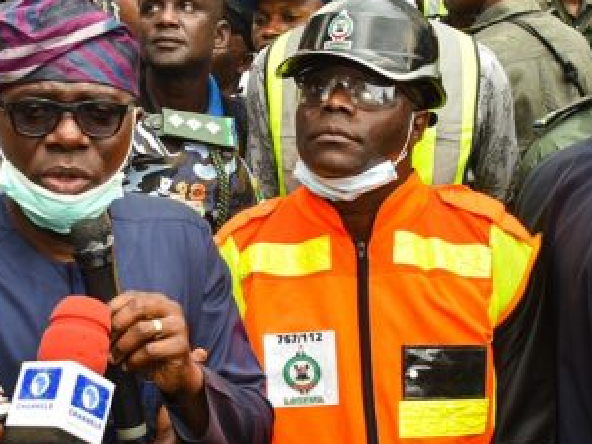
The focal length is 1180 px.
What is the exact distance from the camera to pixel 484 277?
3118 mm

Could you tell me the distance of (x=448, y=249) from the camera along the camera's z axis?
3165 mm

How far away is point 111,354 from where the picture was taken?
2.17 metres

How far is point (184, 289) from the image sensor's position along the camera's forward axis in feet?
8.53

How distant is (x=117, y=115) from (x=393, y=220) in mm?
857

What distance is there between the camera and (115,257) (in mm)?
2386

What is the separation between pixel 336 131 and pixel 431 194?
317 mm

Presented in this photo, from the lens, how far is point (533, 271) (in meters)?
3.20

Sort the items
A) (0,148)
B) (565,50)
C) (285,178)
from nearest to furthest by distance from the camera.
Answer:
(0,148), (285,178), (565,50)

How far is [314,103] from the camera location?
333 centimetres

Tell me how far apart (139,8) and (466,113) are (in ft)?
7.26

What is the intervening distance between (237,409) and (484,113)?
6.11ft

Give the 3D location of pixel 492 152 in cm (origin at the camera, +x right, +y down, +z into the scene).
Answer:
(66, -23, 408)

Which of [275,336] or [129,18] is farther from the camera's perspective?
[129,18]

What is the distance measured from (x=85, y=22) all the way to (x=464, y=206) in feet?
3.81

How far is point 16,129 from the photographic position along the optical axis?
270 centimetres

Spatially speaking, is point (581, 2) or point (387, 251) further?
point (581, 2)

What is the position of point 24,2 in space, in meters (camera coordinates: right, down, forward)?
(-0.63, -0.51, 2.72)

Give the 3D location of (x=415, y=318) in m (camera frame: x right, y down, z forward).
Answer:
(0.31, 0.25, 3.09)

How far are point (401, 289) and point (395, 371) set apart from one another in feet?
0.71

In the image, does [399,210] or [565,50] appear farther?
[565,50]

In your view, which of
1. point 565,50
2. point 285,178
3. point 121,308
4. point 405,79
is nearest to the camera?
point 121,308

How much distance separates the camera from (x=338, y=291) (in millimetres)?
3130
